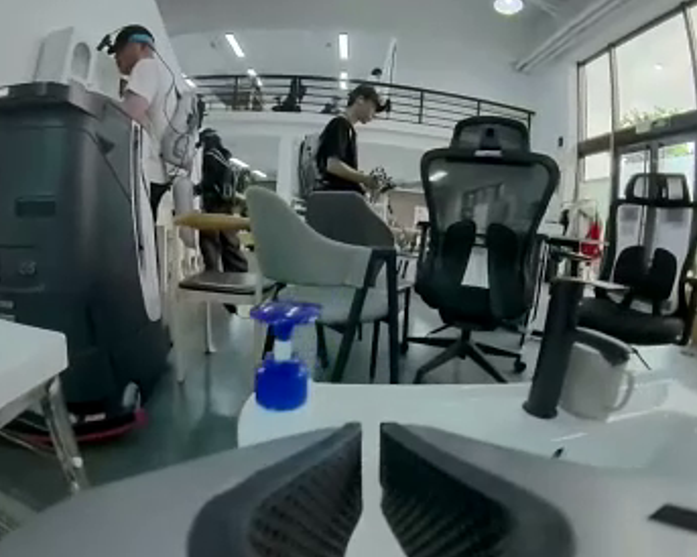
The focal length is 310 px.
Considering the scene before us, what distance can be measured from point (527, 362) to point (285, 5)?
22.229 ft

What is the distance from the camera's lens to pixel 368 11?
467.8cm

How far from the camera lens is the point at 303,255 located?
0.82 m

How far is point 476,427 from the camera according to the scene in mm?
320

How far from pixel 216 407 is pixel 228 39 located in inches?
269.07

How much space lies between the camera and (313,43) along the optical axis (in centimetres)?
517.6

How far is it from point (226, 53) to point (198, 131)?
5.56 metres

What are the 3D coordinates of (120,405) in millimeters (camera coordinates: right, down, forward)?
(-711, 396, 802)

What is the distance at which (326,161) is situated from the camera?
174.0 centimetres

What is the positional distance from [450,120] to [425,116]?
48.9 centimetres

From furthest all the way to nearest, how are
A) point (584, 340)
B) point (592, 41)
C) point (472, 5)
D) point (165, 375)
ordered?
point (472, 5) → point (592, 41) → point (165, 375) → point (584, 340)

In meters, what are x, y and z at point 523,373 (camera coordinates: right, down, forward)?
(0.906, 0.499, 1.425)

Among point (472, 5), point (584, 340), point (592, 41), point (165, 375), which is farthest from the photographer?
point (472, 5)

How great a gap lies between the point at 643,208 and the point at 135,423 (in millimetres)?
2329

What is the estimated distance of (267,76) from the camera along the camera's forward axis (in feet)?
17.48

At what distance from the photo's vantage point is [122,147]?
818 millimetres

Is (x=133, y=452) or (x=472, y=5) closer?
(x=133, y=452)

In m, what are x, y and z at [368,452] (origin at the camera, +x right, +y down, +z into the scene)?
(0.019, 0.173, 0.281)

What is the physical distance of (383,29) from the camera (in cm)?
489.7

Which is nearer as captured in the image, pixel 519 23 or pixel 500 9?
pixel 500 9

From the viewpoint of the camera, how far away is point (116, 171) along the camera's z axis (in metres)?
0.81

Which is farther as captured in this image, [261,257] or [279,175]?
[279,175]

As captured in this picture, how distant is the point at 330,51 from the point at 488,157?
598.4 centimetres
